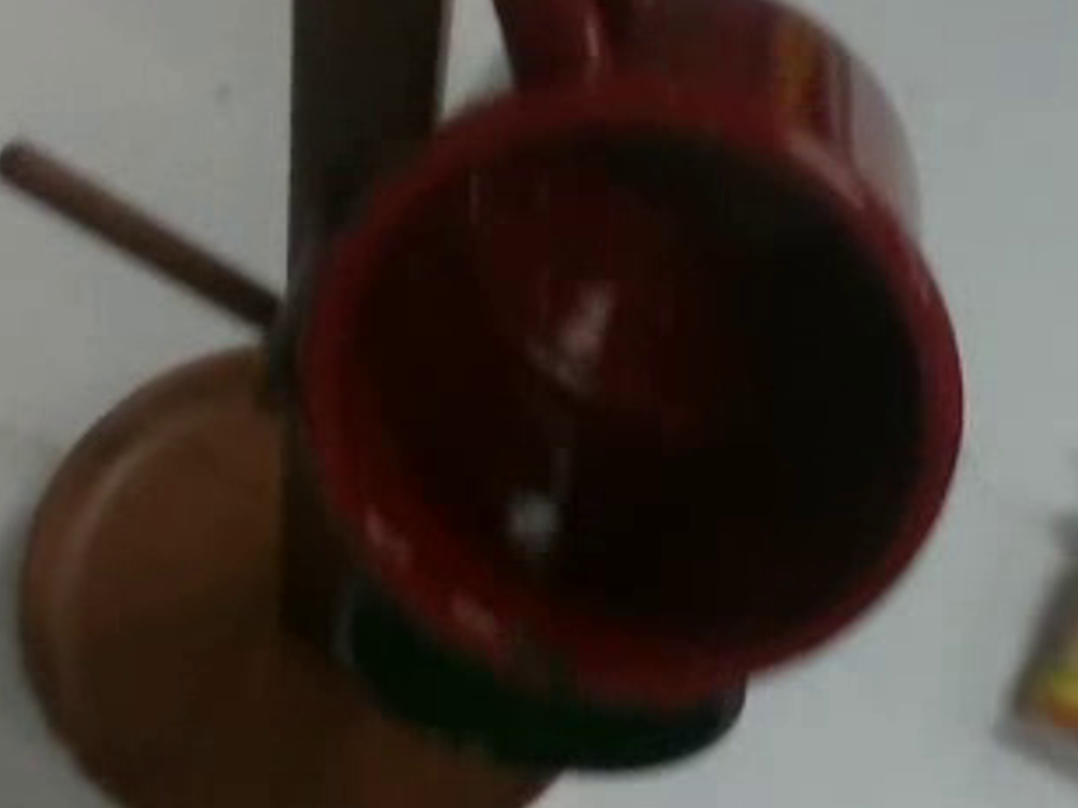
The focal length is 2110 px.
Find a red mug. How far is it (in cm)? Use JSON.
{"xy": [631, 365], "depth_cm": 37.1}
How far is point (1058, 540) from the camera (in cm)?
59.3
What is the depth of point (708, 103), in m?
0.30
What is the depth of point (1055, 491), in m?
0.60
